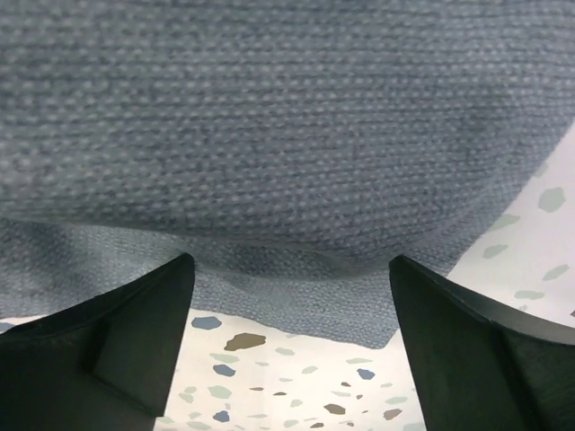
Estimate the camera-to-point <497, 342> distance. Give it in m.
About 0.071m
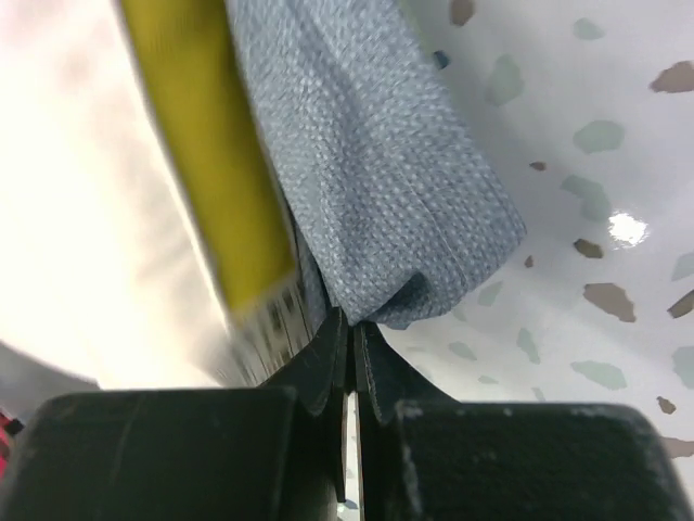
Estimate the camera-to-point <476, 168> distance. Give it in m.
About 0.110m
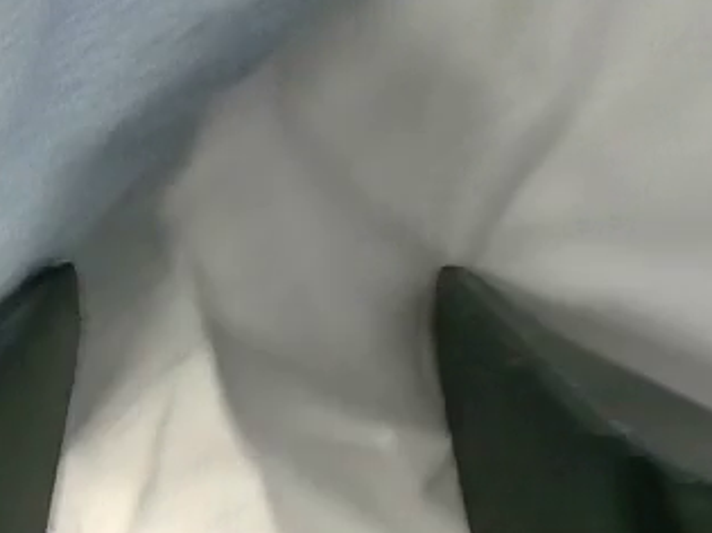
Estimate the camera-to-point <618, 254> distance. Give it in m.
About 0.125m
